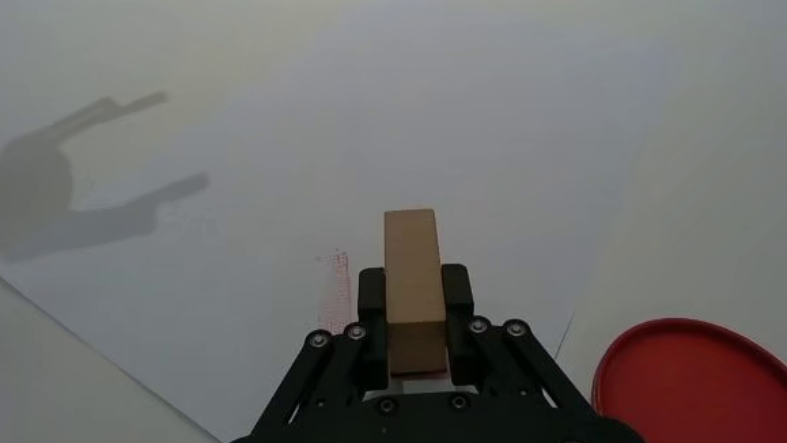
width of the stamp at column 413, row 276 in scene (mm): 18
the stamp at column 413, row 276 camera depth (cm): 17
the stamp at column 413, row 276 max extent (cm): 5
